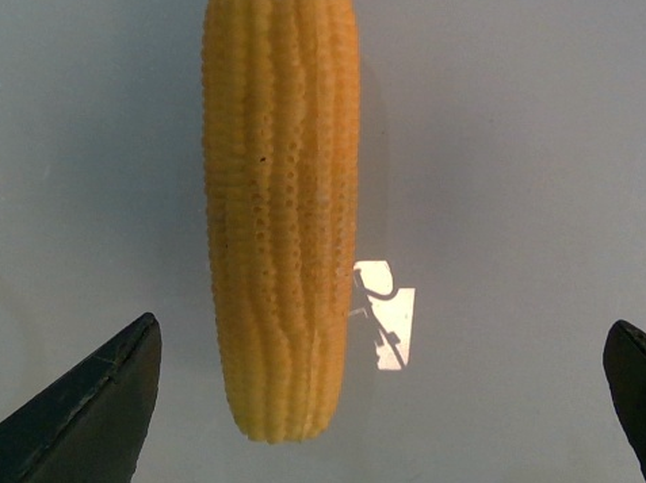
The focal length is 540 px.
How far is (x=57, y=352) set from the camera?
0.22 meters

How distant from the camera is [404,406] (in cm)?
22.3

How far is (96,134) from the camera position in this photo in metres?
0.21

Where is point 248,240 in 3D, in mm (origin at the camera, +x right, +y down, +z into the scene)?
(-22, -1, 160)

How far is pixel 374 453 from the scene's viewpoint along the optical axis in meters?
0.23

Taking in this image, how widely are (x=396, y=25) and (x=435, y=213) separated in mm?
75

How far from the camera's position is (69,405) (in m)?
0.08

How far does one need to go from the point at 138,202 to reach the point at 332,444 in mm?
124

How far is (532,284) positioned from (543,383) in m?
0.04

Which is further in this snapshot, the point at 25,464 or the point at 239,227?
the point at 239,227

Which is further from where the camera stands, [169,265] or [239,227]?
[169,265]

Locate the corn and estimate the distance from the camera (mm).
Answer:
(282,195), 156 mm

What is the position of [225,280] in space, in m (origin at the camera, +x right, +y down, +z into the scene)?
(-0.030, 0.012, 0.168)

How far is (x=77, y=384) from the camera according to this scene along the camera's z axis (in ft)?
0.27

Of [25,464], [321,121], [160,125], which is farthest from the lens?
[160,125]

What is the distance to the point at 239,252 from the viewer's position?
0.16 m

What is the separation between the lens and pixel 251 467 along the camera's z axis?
224mm

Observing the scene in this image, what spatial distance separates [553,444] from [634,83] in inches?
6.03
